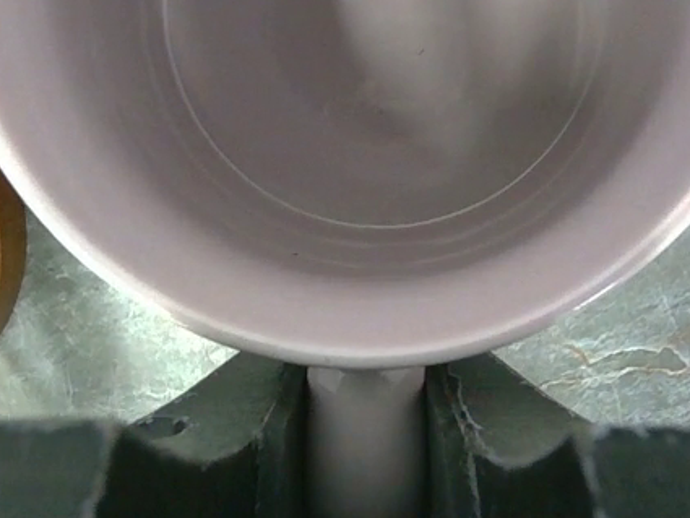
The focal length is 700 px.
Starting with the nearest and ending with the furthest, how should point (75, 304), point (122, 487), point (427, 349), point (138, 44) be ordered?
point (122, 487)
point (427, 349)
point (138, 44)
point (75, 304)

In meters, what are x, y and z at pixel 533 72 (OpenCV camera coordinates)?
(0.036, -0.036, 0.130)

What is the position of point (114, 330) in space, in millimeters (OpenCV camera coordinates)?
(-60, 18, 187)

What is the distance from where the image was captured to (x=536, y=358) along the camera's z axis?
0.178 meters

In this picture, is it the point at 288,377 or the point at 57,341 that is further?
the point at 57,341

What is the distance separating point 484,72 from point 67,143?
8.2 cm

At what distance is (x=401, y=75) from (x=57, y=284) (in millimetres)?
106

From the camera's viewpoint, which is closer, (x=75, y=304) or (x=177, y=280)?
(x=177, y=280)

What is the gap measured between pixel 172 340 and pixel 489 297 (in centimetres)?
12.0

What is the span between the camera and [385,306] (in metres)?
0.087

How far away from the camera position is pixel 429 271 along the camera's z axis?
0.096m

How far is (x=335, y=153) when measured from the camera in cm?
13.8

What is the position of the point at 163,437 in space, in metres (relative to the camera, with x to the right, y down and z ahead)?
(-0.018, 0.018, 0.072)

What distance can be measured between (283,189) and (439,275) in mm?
52

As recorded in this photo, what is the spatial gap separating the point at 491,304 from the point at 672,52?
0.136 ft

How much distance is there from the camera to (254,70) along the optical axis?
0.440 ft

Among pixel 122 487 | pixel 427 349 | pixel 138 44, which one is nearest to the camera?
pixel 122 487

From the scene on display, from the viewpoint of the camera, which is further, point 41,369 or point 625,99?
point 41,369

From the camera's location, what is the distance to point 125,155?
9.6 centimetres

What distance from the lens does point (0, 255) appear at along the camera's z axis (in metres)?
0.171

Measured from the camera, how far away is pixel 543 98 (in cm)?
12.9

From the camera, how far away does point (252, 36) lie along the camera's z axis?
0.437ft

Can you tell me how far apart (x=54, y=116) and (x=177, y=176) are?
2.5 cm
